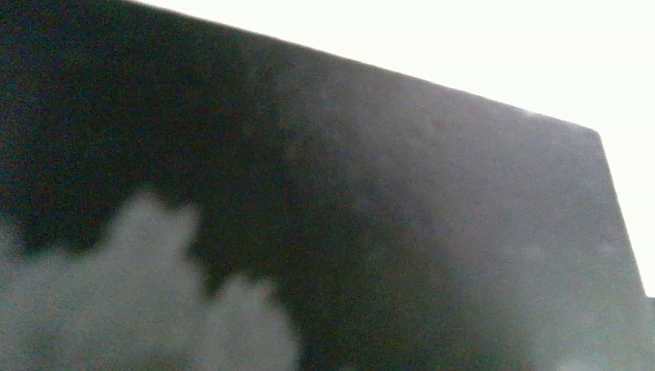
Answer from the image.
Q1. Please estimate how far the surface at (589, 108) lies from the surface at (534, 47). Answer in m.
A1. They're about 0.035 m apart.

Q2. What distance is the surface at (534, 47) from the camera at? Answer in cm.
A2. 13.0 cm.

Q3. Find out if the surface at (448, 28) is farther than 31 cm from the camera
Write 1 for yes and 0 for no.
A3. 0

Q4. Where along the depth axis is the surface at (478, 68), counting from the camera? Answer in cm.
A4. I'd say 13.2 cm.

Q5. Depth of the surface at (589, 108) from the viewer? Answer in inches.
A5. Close to 5.4 in.

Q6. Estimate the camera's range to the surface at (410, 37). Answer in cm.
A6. Roughly 12.9 cm from the viewpoint.

